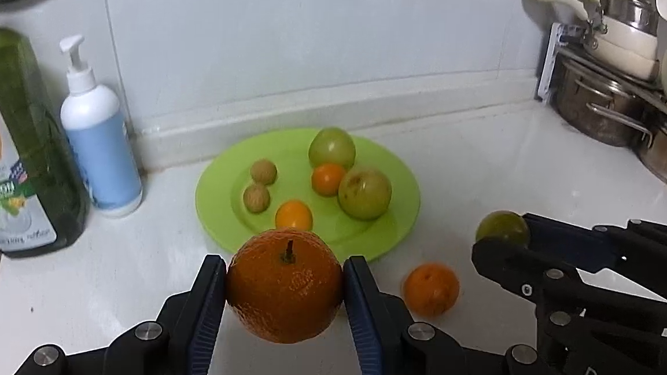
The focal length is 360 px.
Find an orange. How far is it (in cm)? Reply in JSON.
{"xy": [283, 276], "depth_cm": 10.0}
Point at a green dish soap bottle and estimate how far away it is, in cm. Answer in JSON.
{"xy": [6, 150], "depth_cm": 22.9}
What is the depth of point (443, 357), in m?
0.064
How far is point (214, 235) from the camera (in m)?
0.295
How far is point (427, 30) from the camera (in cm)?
44.4
